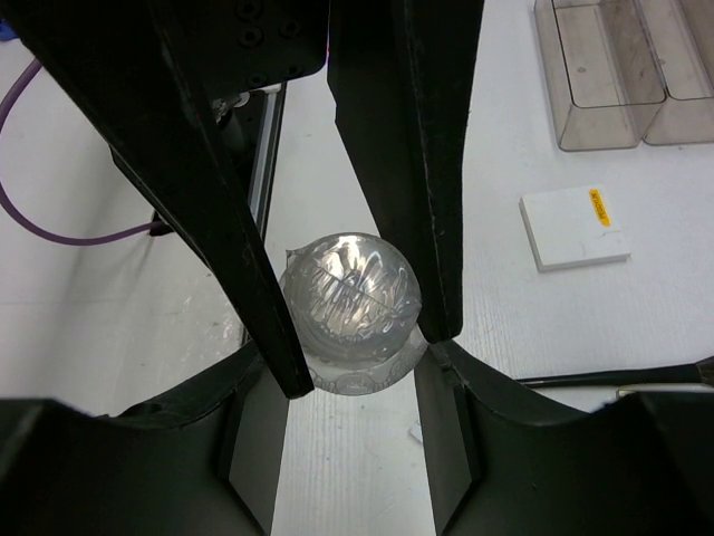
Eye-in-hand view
[request] I'm aiming for the black brush near [697, 373]: left or right from here?
[reply] right
[request] remaining end effector advance to the black brush near [697, 373] in cm? Digits only.
[reply] 7.4
